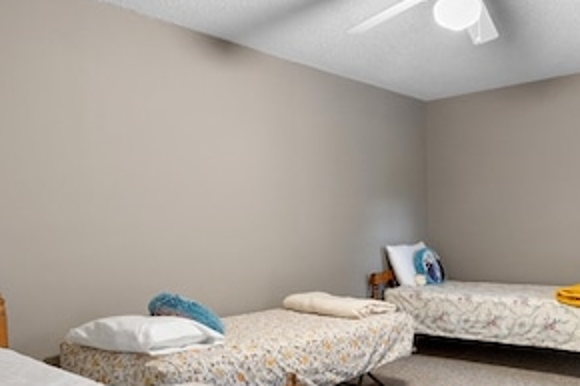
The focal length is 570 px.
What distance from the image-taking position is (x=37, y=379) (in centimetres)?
189

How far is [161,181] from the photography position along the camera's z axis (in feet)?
11.7

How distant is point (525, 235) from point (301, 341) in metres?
2.84

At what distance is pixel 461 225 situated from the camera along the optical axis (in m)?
5.33

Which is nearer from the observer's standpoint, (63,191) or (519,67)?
(63,191)

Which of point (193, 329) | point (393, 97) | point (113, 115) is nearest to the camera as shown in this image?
point (193, 329)

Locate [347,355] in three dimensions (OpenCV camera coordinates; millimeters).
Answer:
(329, 922, 3143)

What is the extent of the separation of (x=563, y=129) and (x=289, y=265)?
2.56m

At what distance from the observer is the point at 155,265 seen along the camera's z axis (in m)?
3.49

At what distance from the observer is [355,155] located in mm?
4878

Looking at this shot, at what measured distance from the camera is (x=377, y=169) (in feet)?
16.7

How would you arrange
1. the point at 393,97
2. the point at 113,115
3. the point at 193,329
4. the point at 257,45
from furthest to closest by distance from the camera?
the point at 393,97, the point at 257,45, the point at 113,115, the point at 193,329

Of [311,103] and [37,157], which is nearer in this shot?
[37,157]

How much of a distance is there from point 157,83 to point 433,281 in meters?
2.90

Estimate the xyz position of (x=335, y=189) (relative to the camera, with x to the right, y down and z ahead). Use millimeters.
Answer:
(380, -15, 4671)

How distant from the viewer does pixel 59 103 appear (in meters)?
3.18

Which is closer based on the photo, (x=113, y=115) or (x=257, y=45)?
(x=113, y=115)

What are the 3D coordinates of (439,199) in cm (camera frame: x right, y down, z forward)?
(147, 7, 552)

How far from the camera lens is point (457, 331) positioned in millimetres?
4229

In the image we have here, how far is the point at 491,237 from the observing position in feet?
16.8

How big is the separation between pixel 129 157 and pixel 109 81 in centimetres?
42

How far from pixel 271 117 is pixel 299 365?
1977 millimetres

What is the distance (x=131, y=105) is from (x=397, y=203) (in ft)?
8.78
